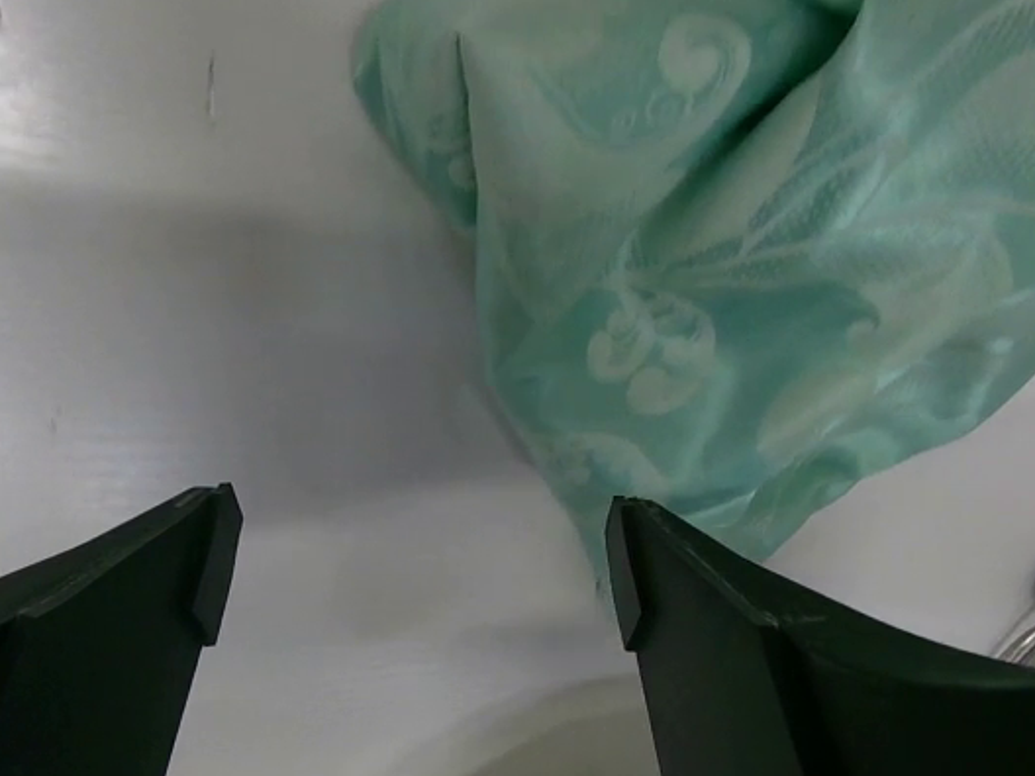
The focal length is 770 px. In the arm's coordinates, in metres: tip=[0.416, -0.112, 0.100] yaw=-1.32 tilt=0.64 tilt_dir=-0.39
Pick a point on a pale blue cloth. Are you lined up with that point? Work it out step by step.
Pale blue cloth: pixel (759, 183)
Spot straight below the gripper: (316, 387)
Gap right in the picture ≈ 0.082 m
Gap up in the picture ≈ 0.058 m
Picture right, in the arm's axes = (cos(yaw), sin(yaw)) = (cos(-1.32), sin(-1.32)) = (0.248, -0.969)
Picture up, in the arm's axes = (-sin(yaw), cos(yaw)) = (0.969, 0.248)
Move = gap right × picture right + gap up × picture up = 0.082 × (0.248, -0.969) + 0.058 × (0.969, 0.248) = (0.077, -0.065) m
Goal = tip + move = (0.416, -0.112) + (0.077, -0.065) = (0.493, -0.177) m
Distance to move = √(0.077² + (-0.065)²) = 0.101 m
Lined up (within 0.02 m)? 0.101 ≥ 0.02, so no
